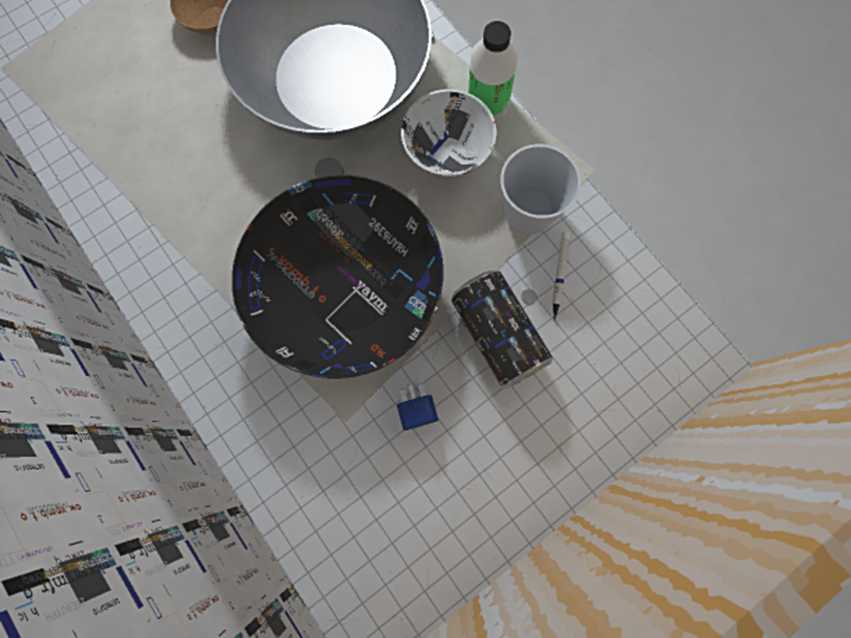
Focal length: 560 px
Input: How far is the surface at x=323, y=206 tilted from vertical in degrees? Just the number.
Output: 41
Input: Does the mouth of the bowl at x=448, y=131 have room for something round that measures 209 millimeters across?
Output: No.
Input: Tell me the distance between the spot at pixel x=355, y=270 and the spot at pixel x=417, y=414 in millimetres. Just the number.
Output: 192
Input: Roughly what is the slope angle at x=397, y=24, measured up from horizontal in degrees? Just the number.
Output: 50
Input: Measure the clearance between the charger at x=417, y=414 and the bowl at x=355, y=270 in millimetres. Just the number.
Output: 36
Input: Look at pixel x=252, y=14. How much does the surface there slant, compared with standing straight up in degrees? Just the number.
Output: 28
